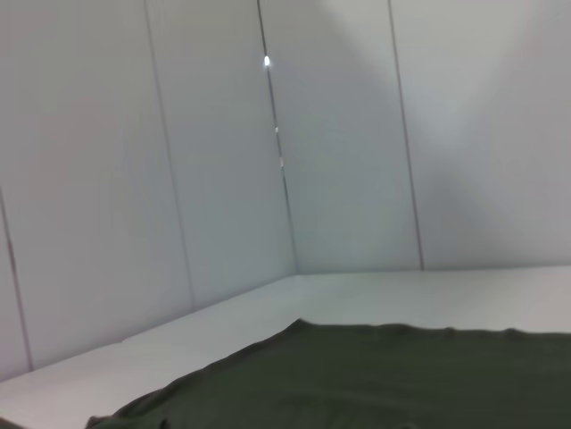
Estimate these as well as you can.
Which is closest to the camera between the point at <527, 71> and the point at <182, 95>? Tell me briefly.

The point at <527, 71>.

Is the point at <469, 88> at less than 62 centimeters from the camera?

No

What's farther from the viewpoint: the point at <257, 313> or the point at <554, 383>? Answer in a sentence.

The point at <257, 313> is farther.

